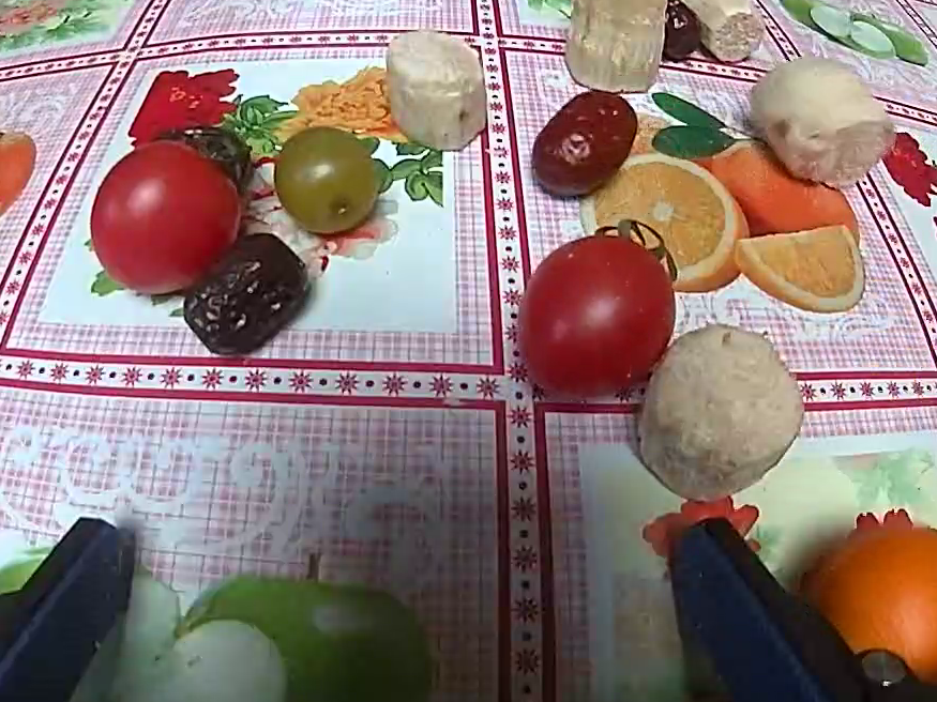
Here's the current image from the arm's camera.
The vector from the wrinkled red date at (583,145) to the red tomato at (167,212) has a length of 9.5 centimetres.
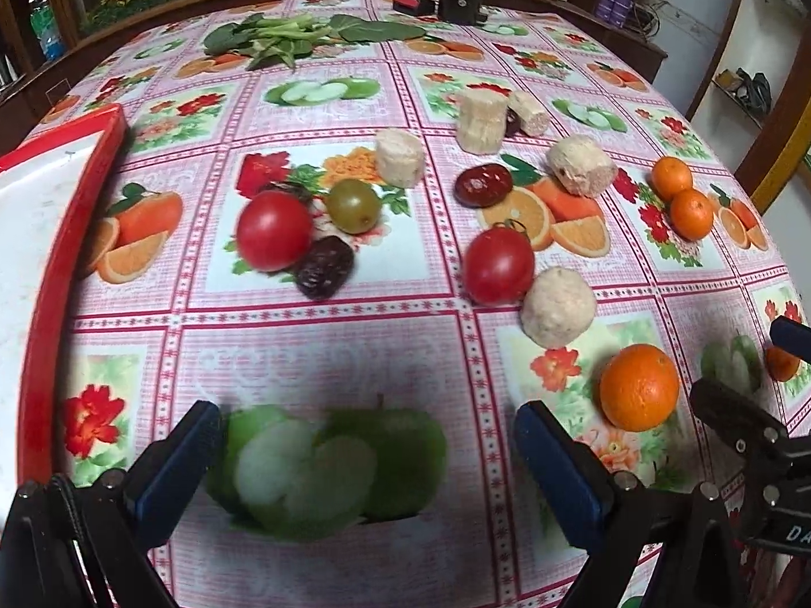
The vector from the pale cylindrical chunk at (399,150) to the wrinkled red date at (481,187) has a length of 4.3 centimetres.
